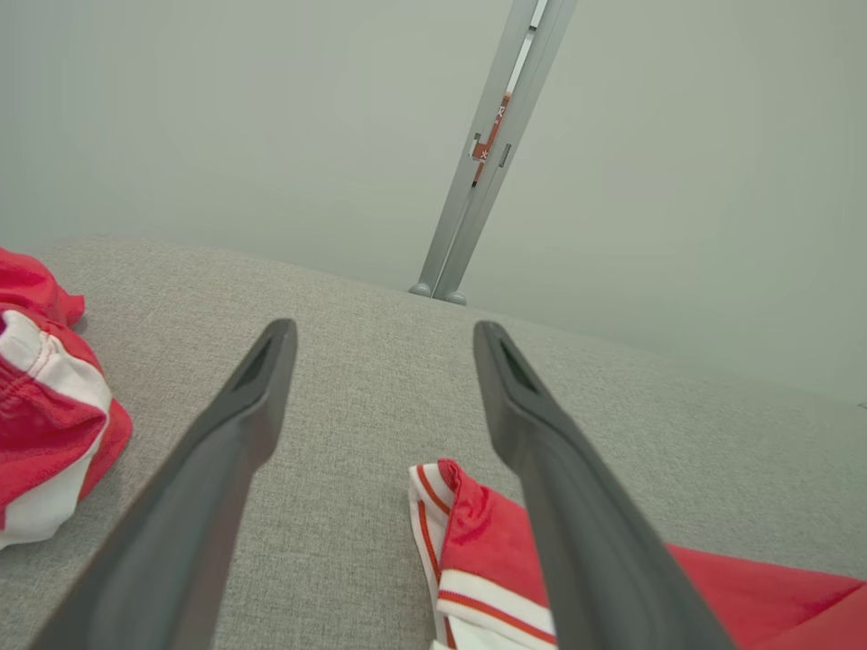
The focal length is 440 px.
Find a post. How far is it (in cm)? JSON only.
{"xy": [466, 226], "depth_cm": 73.2}
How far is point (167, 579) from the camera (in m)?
0.055
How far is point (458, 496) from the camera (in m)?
0.205
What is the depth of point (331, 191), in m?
0.708
